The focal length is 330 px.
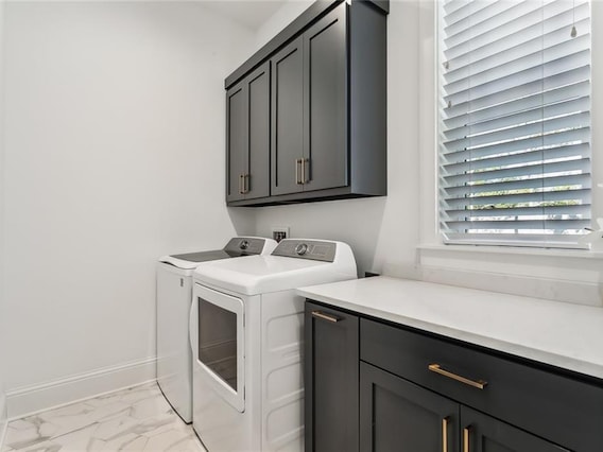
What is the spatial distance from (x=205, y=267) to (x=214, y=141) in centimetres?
134

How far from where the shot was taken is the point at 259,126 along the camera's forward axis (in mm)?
2309

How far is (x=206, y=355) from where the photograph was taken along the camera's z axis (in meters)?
1.69

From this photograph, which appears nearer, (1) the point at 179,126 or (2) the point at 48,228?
(2) the point at 48,228

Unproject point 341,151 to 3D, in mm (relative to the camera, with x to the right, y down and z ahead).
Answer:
(198, -371, 1653)

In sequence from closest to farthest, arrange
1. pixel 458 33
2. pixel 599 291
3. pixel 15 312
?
pixel 599 291, pixel 458 33, pixel 15 312

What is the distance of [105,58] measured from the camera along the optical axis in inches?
88.7

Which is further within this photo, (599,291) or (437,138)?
(437,138)

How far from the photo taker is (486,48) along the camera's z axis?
1.41 meters

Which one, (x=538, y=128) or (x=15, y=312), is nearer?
(x=538, y=128)

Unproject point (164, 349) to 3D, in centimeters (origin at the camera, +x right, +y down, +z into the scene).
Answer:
(-91, 82, 222)

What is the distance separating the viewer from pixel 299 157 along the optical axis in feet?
6.38

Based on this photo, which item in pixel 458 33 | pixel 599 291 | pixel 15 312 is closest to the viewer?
pixel 599 291

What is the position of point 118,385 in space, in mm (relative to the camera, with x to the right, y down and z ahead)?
(-1240, 1083, 2280)

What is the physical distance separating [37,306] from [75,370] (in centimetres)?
48

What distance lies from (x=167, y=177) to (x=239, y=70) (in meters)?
0.96

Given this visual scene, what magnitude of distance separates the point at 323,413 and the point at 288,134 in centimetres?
150

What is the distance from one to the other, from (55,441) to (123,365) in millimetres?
585

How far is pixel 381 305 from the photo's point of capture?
1.16 metres

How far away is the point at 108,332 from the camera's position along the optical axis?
2263 millimetres

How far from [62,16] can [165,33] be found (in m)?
0.63

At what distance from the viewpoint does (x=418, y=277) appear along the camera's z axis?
64.7 inches

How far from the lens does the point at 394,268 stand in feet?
5.78
